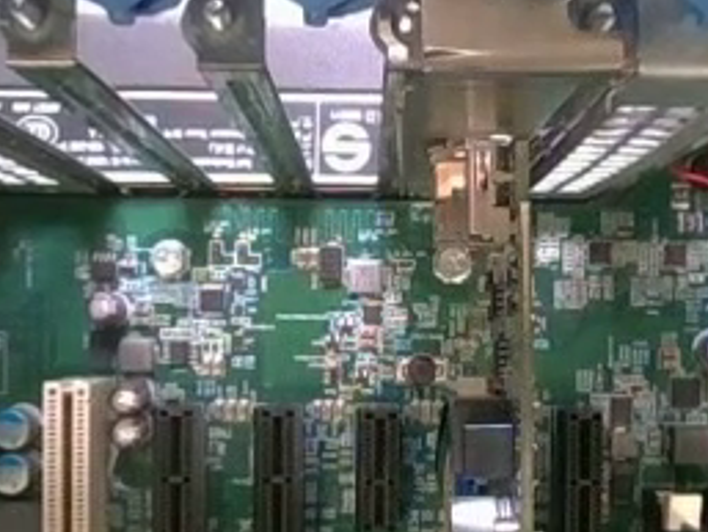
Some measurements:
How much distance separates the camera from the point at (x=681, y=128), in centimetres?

14.4 cm

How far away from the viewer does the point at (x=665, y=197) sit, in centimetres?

22.6 cm

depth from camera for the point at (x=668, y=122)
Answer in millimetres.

141 mm

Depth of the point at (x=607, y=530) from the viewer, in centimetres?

22.2 cm

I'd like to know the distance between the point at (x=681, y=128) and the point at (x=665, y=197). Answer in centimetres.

8.5 cm

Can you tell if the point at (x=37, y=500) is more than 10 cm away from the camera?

Yes

